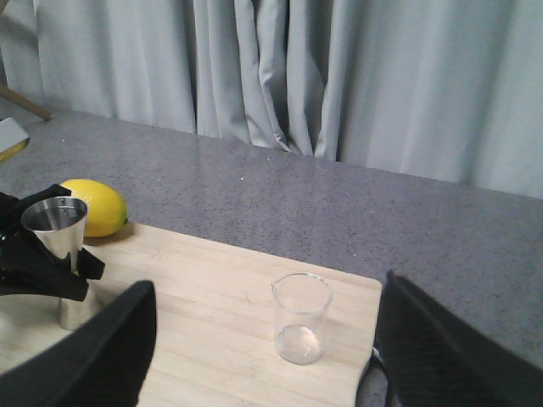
Operator: Would turning the camera right reduce the error in centring the lemon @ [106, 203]?
Robot: No.
Operator: Which vertical rule-of-thirds line is the lemon farther from: left or right?
Robot: Right.
Operator: If you stood in front of the camera looking at it, would the jigger be on your left?
Robot: No.
